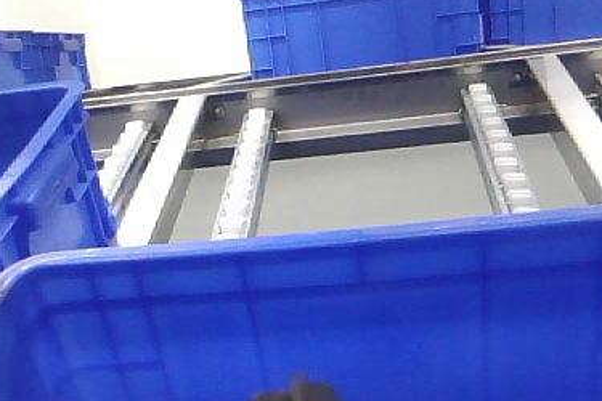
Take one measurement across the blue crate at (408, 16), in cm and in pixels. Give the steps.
Physical size ≈ 39.0 cm
Opposite edges: (248, 38), (477, 7)
Size in the image = √((477 - 248)² + (38 - 7)²) = 231 px
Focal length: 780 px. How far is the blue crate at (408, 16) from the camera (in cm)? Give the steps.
Depth = focal length × physical size / size in the image = 780 × 39.0 / 231 = 131.7 cm
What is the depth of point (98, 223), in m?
0.75
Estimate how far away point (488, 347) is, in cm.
47.0
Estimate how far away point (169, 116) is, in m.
1.07
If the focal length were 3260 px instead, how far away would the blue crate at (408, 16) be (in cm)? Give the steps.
Depth = focal length × physical size / size in the image = 3260 × 39.0 / 231 = 550.4 cm
